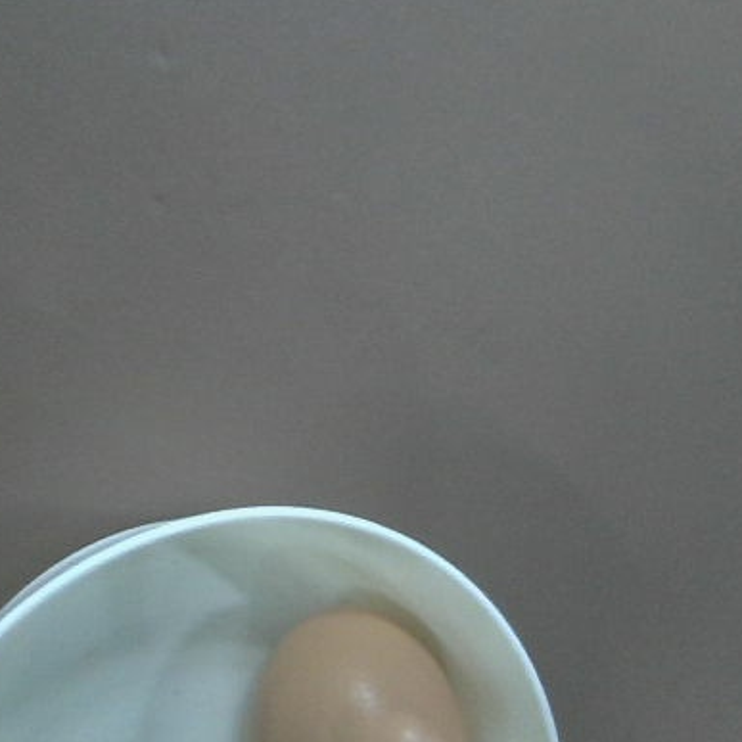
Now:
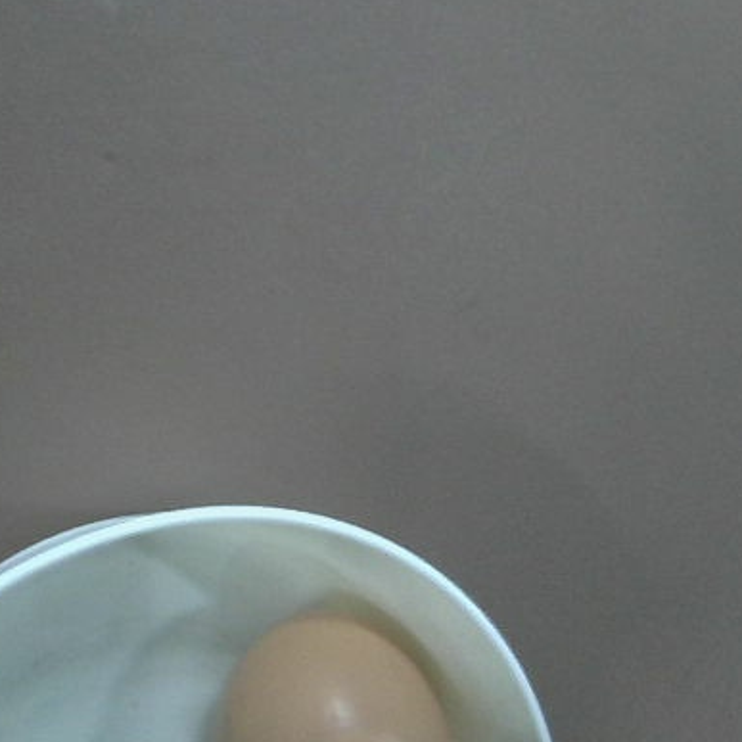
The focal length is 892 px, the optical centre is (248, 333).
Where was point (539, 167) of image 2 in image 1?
[542, 207]
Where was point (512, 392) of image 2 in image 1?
[518, 411]
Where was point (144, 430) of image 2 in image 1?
[187, 443]
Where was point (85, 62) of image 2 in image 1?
[138, 114]
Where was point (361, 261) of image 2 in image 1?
[381, 292]
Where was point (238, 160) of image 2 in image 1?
[272, 200]
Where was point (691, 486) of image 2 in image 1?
[682, 500]
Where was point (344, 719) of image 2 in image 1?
[370, 704]
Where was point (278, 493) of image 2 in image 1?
[306, 502]
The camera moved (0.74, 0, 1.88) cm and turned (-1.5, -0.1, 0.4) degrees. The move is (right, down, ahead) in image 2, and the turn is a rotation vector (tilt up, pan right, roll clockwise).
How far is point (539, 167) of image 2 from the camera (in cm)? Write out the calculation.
Same point in image 1: (542, 207)
Lens distortion: small
Corrected for the turn = (542, 207) rotated by (1.5, 0.1, -0.4) degrees = (544, 181)
Disparity in y = 181 − 167 = 14 px
Pixels from centre = 181 − 333 = -152 px
Depth = (focal length × move down − pixels from centre × move ahead) ÷ disparity = (892 × 0 − (-152) × 1.88) ÷ 14 = (0 − (-285.76)) ÷ 14 = 285.76 ÷ 14 = 20.4 cm
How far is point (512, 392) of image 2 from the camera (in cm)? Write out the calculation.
Same point in image 1: (518, 411)
Lens distortion: small
Corrected for the turn = (518, 411) rotated by (1.5, 0.1, -0.4) degrees = (520, 386)
Disparity in x = 520 − 512 = 8 px, too small to triangulate
Depth by eye ≈ 19.6 cm
